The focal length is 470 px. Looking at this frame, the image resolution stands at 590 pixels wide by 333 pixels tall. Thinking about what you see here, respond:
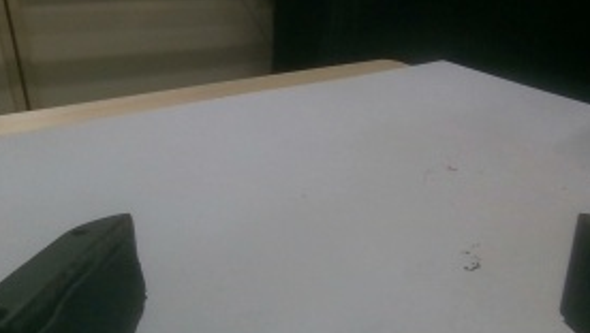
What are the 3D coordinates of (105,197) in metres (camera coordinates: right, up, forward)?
(-0.119, -0.020, 0.293)

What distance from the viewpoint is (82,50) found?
1467 mm

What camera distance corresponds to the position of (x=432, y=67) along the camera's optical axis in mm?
672

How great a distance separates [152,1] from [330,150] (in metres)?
1.36

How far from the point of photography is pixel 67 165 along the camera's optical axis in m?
0.33

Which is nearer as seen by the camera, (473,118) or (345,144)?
(345,144)

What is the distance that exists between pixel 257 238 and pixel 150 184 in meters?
0.09

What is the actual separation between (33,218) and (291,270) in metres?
0.15

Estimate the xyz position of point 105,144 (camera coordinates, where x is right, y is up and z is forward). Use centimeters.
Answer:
(-14.4, 1.7, 35.9)

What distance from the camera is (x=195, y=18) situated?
1.67 metres

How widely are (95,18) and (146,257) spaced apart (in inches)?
55.47

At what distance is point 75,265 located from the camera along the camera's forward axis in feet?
0.23

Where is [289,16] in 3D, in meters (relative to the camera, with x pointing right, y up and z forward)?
(-0.018, 0.538, 1.712)

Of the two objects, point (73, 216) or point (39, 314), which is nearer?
point (39, 314)

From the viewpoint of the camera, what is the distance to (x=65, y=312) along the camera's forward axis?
66mm

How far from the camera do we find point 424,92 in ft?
1.84

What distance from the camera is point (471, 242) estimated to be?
0.932 ft

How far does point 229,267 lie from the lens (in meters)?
0.24

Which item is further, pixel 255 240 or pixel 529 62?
pixel 529 62

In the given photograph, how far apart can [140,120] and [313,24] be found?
1.31 m

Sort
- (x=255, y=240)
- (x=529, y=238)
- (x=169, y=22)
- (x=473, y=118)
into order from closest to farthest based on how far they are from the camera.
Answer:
(x=255, y=240) < (x=529, y=238) < (x=473, y=118) < (x=169, y=22)

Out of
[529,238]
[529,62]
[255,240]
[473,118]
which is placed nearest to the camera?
[255,240]

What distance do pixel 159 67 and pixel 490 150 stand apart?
56.16 inches
